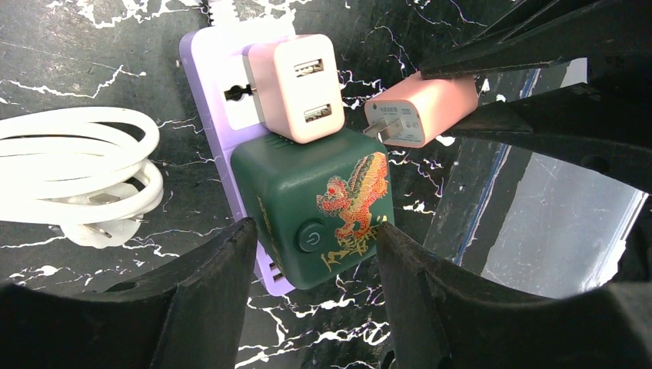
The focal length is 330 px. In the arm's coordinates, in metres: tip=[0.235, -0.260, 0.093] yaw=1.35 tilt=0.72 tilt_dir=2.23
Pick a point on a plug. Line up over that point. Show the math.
Plug: at (422, 105)
Where the gripper would land: (314, 227)
Offset right in the image ≈ 0.057 m
Offset up in the image ≈ 0.051 m
Image right, in the arm's axes = (cos(yaw), sin(yaw)) = (cos(1.35), sin(1.35)) = (0.219, 0.976)
Image up, in the arm's axes = (-sin(yaw), cos(yaw)) = (-0.976, 0.219)
Move = offset right * image right + offset up * image up = 0.057 * (0.219, 0.976) + 0.051 * (-0.976, 0.219) = (-0.037, 0.067) m
Target = tip + move = (0.235, -0.260) + (-0.037, 0.067) = (0.198, -0.193) m
Length of the move = sqrt((-0.037)^2 + 0.067^2) = 0.077 m
Lined up before the move (within 0.02 m)? 0.077 >= 0.02, so no
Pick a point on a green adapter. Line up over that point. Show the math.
Green adapter: at (315, 186)
Where the gripper would land: (314, 227)
Offset right in the image ≈ -0.008 m
Offset up in the image ≈ 0.025 m
Image right, in the arm's axes = (cos(yaw), sin(yaw)) = (cos(1.35), sin(1.35)) = (0.219, 0.976)
Image up, in the arm's axes = (-sin(yaw), cos(yaw)) = (-0.976, 0.219)
Move = offset right * image right + offset up * image up = -0.008 * (0.219, 0.976) + 0.025 * (-0.976, 0.219) = (-0.026, -0.002) m
Target = tip + move = (0.235, -0.260) + (-0.026, -0.002) = (0.209, -0.262) m
Length of the move = sqrt((-0.026)^2 + (-0.002)^2) = 0.026 m
Lined up before the move (within 0.02 m)? 0.026 >= 0.02, so no
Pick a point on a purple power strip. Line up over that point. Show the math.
Purple power strip: at (211, 46)
Where the gripper would land: (314, 227)
Offset right in the image ≈ -0.027 m
Offset up in the image ≈ 0.077 m
Image right, in the arm's axes = (cos(yaw), sin(yaw)) = (cos(1.35), sin(1.35)) = (0.219, 0.976)
Image up, in the arm's axes = (-sin(yaw), cos(yaw)) = (-0.976, 0.219)
Move = offset right * image right + offset up * image up = -0.027 * (0.219, 0.976) + 0.077 * (-0.976, 0.219) = (-0.081, -0.009) m
Target = tip + move = (0.235, -0.260) + (-0.081, -0.009) = (0.154, -0.269) m
Length of the move = sqrt((-0.081)^2 + (-0.009)^2) = 0.081 m
Lined up before the move (within 0.02 m)? 0.081 >= 0.02, so no
